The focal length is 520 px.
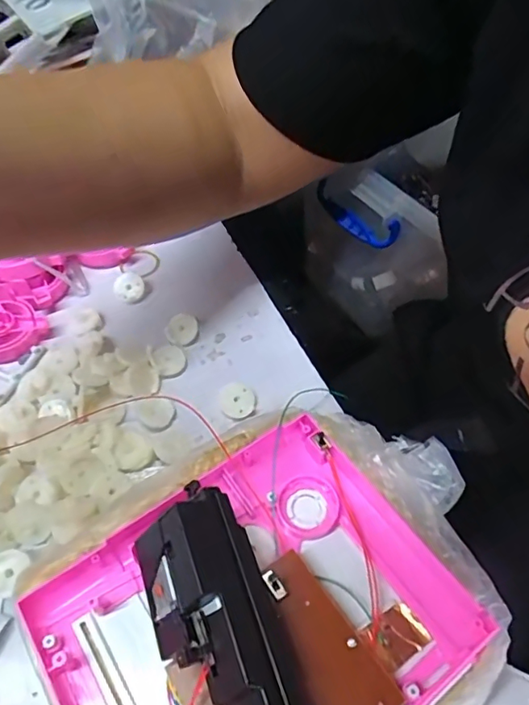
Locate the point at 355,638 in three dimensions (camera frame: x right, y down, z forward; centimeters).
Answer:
(3.9, 12.2, 22.3)

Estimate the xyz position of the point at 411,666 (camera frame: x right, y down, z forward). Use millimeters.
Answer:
(64, 136, 225)

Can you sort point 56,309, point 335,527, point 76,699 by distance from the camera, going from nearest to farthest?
1. point 76,699
2. point 335,527
3. point 56,309

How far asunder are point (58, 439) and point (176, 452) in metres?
0.069

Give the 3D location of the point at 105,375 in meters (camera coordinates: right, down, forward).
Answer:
(-0.103, 0.015, 0.336)

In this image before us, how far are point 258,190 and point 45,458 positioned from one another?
0.660 ft

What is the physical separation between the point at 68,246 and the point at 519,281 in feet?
0.674

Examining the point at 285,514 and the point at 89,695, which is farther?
the point at 285,514

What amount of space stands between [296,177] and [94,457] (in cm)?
20.3

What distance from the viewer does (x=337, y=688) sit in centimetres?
21.0

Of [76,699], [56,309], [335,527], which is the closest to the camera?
[76,699]

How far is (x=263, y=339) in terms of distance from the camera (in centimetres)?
36.9

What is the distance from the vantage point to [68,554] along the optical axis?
243mm

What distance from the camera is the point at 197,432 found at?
1.062 feet

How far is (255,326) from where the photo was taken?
0.377m

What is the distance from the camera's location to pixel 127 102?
247 mm

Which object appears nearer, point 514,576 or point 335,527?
point 335,527

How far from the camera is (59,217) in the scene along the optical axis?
22.2cm

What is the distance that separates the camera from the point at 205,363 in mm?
358

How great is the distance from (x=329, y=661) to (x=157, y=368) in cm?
19.8

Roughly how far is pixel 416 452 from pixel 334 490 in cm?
5.1

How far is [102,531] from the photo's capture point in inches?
9.79

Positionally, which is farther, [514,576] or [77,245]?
[514,576]
